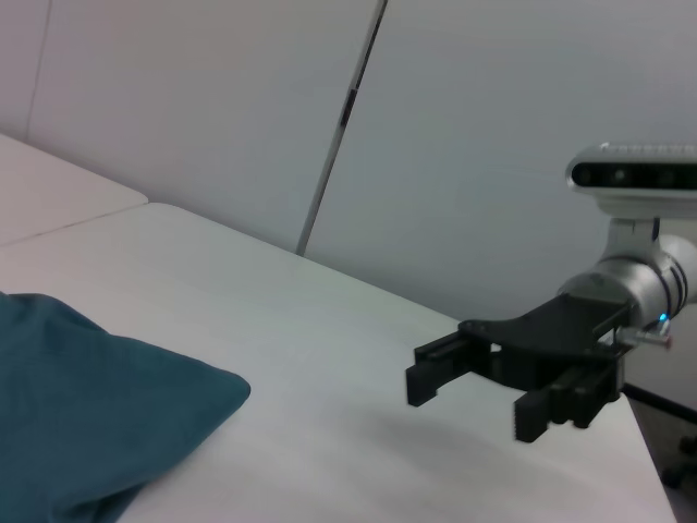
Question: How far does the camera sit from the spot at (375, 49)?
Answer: Roughly 28.7 inches.

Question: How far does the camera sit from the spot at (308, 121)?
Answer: Roughly 30.3 inches.

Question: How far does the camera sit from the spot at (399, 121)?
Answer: Roughly 29.3 inches.

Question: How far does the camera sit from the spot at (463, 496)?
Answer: Roughly 17.8 inches.

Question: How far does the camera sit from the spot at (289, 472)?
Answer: Roughly 16.3 inches.

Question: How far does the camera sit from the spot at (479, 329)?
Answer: Roughly 14.9 inches.

